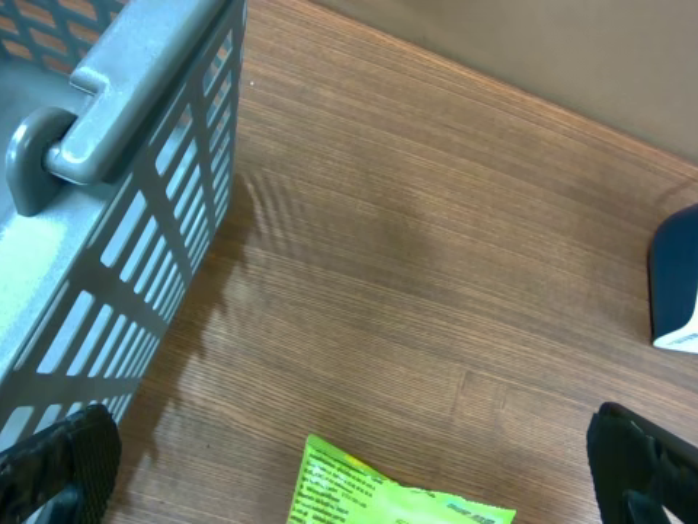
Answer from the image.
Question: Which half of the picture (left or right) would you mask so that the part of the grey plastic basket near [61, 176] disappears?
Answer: left

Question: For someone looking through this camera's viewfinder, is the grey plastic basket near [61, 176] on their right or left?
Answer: left

